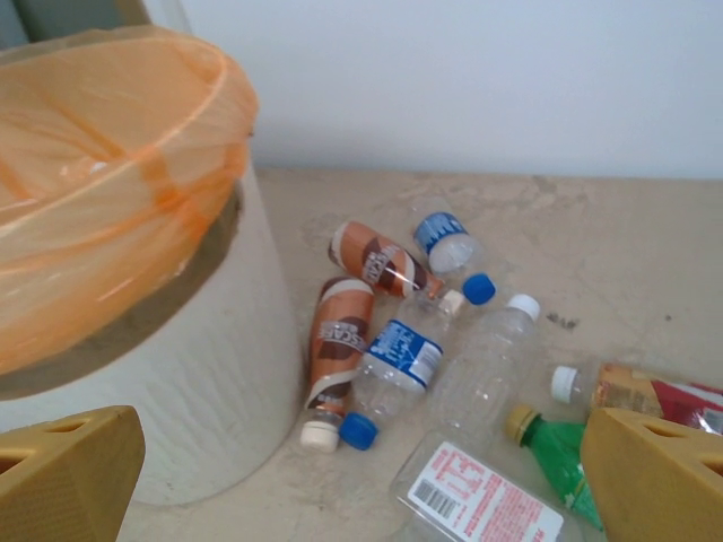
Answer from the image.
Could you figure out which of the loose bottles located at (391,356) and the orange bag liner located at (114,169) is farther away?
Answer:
The loose bottles
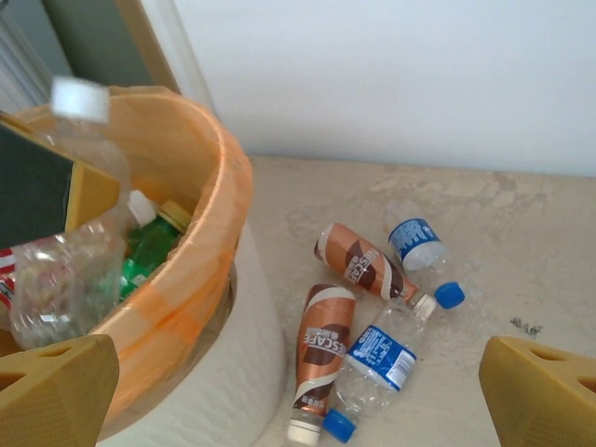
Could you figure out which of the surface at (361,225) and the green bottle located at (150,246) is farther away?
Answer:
The surface at (361,225)
